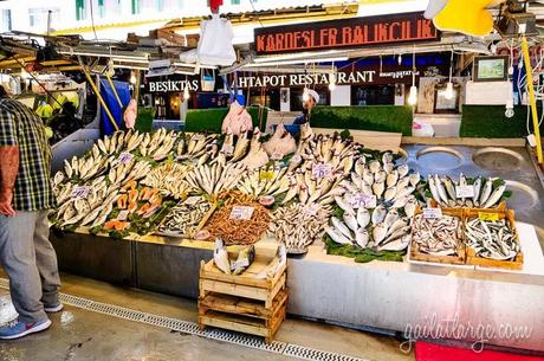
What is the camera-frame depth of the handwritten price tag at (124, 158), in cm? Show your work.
Edges: (118, 157), (133, 157)
Physical span parallel to the image plane: about 22.4 cm
Apparent span = 133 - 118 = 15 px
Focal length: about 430 px
Depth = focal length * physical span / apparent span = 430 * 22.4 / 15 = 642.1 cm
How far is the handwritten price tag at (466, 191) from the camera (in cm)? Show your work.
Edges: (455, 191), (474, 191)
Physical span parallel to the image plane: about 19.9 cm
Apparent span = 474 - 455 = 19 px
Depth = focal length * physical span / apparent span = 430 * 19.9 / 19 = 450.4 cm
